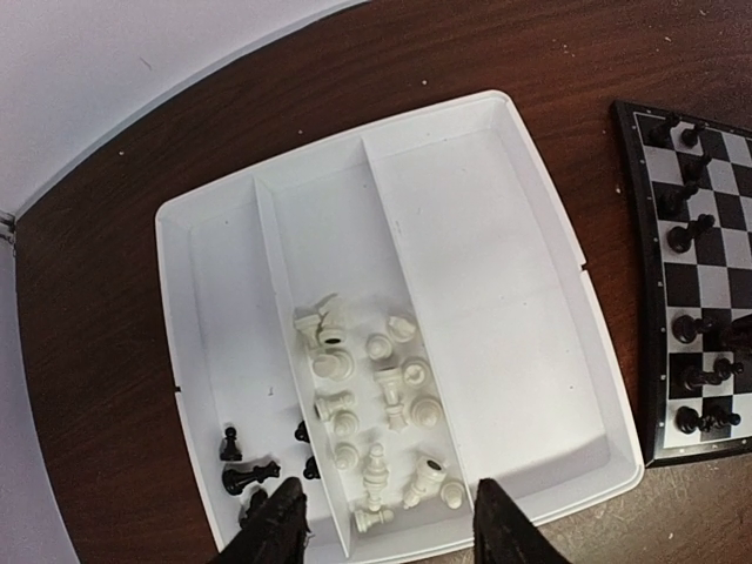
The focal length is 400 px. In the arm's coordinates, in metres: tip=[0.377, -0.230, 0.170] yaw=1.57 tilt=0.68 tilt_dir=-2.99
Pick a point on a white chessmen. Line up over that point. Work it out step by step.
White chessmen: pixel (429, 472)
Going straight down, the gripper lands at: (419, 435)
Offset right in the picture ≈ 0.008 m
Offset up in the picture ≈ -0.021 m
Picture right, in the arm's axes = (cos(yaw), sin(yaw)) = (cos(1.57), sin(1.57)) = (0.001, 1.000)
Picture up, in the arm's axes = (-sin(yaw), cos(yaw)) = (-1.000, 0.001)
Move = offset right × picture right + offset up × picture up = 0.008 × (0.001, 1.000) + (-0.021) × (-1.000, 0.001) = (0.021, 0.008) m
New position = tip + move = (0.377, -0.230) + (0.021, 0.008) = (0.398, -0.222) m
Distance to move = √(0.021² + 0.008²) = 0.022 m
Lined up to begin with (within 0.02 m)? 0.022 ≥ 0.02, so no
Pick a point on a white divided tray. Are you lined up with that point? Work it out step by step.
White divided tray: pixel (424, 214)
Going straight down, the gripper lands at: (419, 435)
Offset right in the picture ≈ 0.006 m
Offset up in the picture ≈ 0.149 m
Picture right, in the arm's axes = (cos(yaw), sin(yaw)) = (cos(1.57), sin(1.57)) = (0.001, 1.000)
Picture up, in the arm's axes = (-sin(yaw), cos(yaw)) = (-1.000, 0.001)
Move = offset right × picture right + offset up × picture up = 0.006 × (0.001, 1.000) + 0.149 × (-1.000, 0.001) = (-0.149, 0.006) m
New position = tip + move = (0.377, -0.230) + (-0.149, 0.006) = (0.228, -0.224) m
Distance to move = √((-0.149)² + 0.006²) = 0.149 m
Lined up (within 0.02 m)? 0.149 ≥ 0.02, so no
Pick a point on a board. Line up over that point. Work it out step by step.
Board: pixel (706, 281)
Going straight down, the gripper lands at: (419, 435)
Offset right in the picture ≈ 0.214 m
Offset up in the picture ≈ 0.093 m
Picture right, in the arm's axes = (cos(yaw), sin(yaw)) = (cos(1.57), sin(1.57)) = (0.001, 1.000)
Picture up, in the arm's axes = (-sin(yaw), cos(yaw)) = (-1.000, 0.001)
Move = offset right × picture right + offset up × picture up = 0.214 × (0.001, 1.000) + 0.093 × (-1.000, 0.001) = (-0.093, 0.214) m
New position = tip + move = (0.377, -0.230) + (-0.093, 0.214) = (0.284, -0.016) m
Distance to move = √((-0.093)² + 0.214²) = 0.233 m
Lined up to begin with (within 0.02 m)? 0.233 ≥ 0.02, so no
